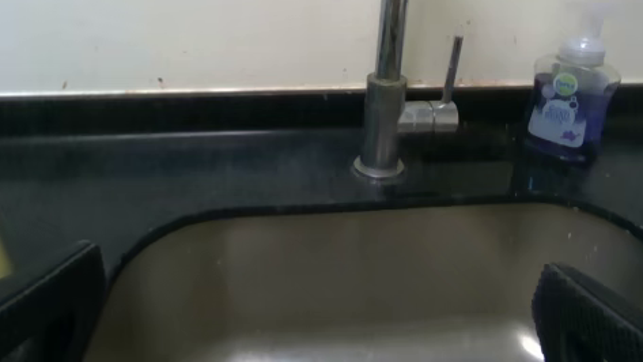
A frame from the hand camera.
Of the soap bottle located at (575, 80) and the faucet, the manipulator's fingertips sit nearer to the faucet.
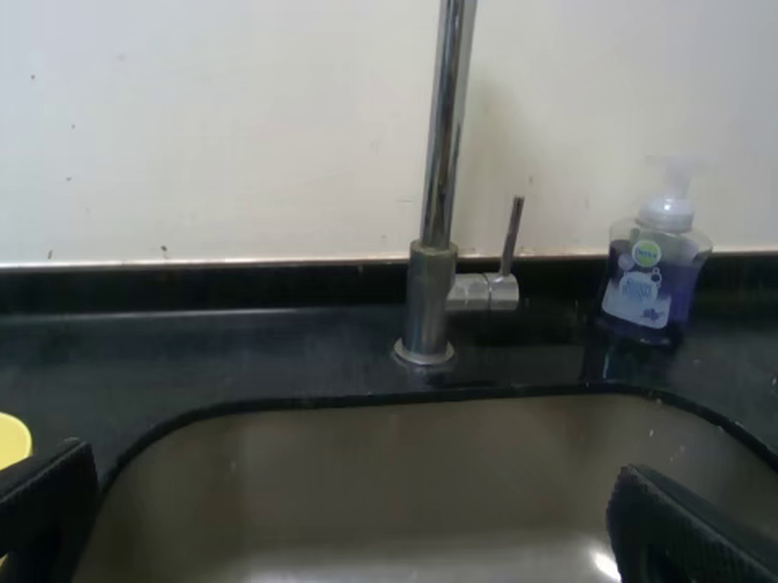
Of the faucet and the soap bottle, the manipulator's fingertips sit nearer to the faucet.
